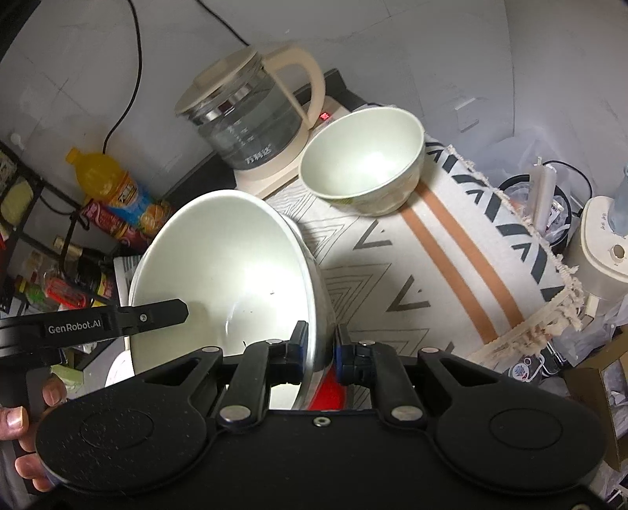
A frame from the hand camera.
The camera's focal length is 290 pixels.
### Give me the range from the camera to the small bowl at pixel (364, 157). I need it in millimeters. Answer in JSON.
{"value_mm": 376}

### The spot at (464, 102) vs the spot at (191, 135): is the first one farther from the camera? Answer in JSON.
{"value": true}

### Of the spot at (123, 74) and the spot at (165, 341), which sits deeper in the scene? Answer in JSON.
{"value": "spot at (123, 74)"}

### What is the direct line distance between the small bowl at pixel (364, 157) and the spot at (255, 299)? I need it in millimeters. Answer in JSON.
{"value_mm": 267}

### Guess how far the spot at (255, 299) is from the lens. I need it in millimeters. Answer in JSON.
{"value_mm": 193}

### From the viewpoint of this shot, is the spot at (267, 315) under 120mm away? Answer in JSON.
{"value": false}

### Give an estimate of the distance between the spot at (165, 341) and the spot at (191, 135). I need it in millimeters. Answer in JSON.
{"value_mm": 471}

